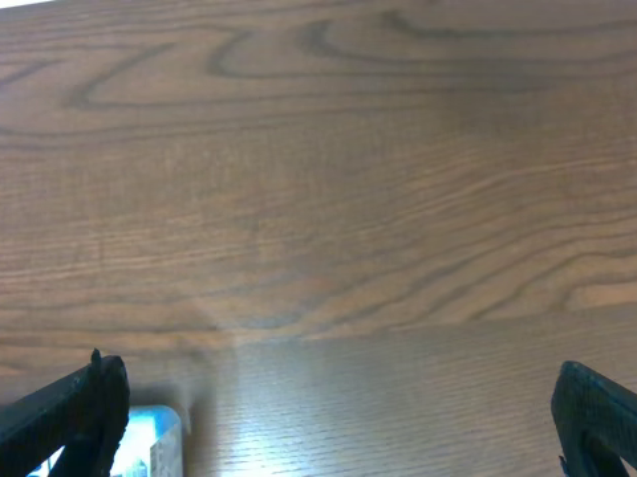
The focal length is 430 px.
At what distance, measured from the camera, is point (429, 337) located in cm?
35.2

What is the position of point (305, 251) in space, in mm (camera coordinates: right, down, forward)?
(-10, 11, 372)

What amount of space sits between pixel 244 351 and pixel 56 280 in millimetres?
183

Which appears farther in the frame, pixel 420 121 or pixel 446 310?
pixel 420 121

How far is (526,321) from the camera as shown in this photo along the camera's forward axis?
0.34 meters

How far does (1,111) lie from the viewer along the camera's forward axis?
0.42 meters

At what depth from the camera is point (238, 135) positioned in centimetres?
39.1

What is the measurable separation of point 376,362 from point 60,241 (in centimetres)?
30.0

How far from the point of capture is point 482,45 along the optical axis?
0.38 metres

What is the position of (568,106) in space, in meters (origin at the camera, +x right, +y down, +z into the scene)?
(0.219, -0.115, 0.363)

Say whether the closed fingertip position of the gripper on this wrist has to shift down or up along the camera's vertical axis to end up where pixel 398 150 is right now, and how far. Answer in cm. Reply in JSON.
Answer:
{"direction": "up", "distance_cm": 11.2}

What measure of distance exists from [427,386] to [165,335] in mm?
226

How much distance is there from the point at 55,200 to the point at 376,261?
297 mm

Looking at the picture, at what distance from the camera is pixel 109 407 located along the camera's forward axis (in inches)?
3.59

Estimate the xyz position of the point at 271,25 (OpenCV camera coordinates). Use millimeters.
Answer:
(-43, -198, 401)

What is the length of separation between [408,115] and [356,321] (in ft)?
0.61

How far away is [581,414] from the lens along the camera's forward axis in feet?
0.27

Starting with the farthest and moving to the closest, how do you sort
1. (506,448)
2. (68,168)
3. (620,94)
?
1. (68,168)
2. (620,94)
3. (506,448)

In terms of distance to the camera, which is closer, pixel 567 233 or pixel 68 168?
pixel 567 233

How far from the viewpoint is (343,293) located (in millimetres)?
364

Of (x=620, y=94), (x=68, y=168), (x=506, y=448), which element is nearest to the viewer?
(x=506, y=448)

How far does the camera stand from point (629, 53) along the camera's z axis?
1.189 feet

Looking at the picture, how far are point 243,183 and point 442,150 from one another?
17.7 cm

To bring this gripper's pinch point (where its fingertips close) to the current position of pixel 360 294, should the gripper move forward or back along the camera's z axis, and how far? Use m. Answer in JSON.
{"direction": "forward", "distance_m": 0.267}

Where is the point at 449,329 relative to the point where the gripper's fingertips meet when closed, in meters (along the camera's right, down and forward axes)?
(0.104, 0.041, 0.256)

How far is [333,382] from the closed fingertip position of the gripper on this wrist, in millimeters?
274
